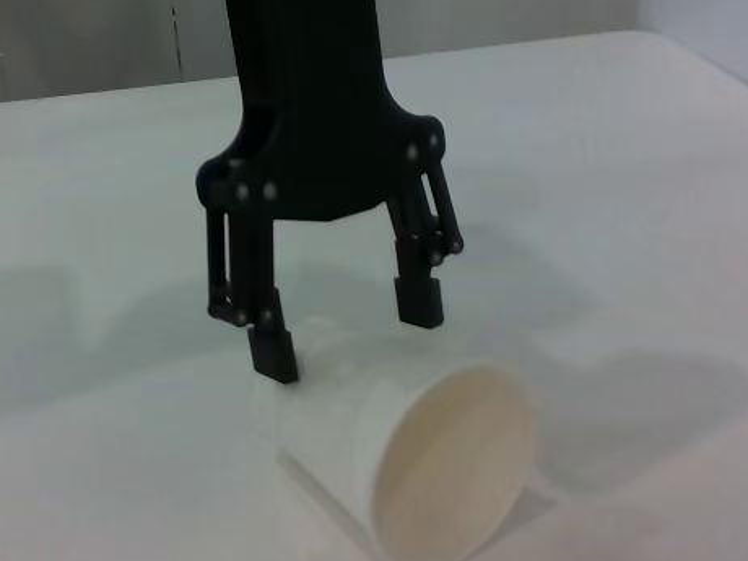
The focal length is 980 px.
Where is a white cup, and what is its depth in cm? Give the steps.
Location: (369, 415)
Edge pixels: (302, 377), (509, 506)
Apparent size = √((509 - 302)² + (506 - 377)²) = 244 px
Physical size ≈ 8.5 cm
Distance from the camera = focal length · physical size / apparent size = 980 · 8.5 / 244 = 34.1 cm
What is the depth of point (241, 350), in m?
0.454
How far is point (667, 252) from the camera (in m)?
0.512
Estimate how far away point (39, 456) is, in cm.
39.8
